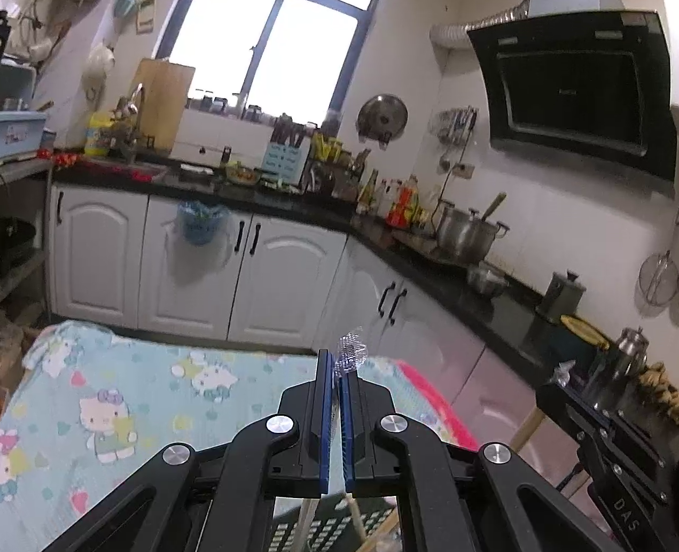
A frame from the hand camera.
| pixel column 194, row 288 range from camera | 1245 millimeters |
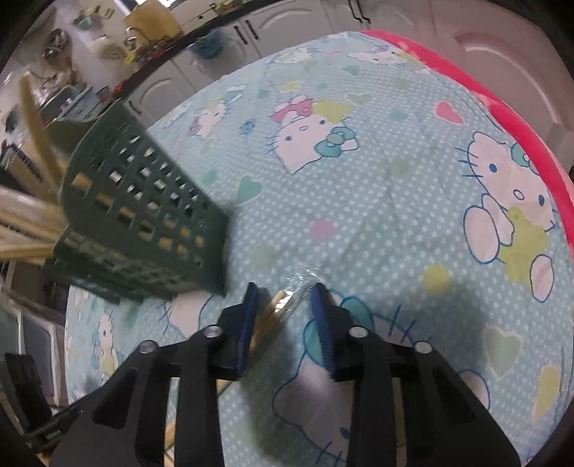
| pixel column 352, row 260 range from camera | 116 millimeters |
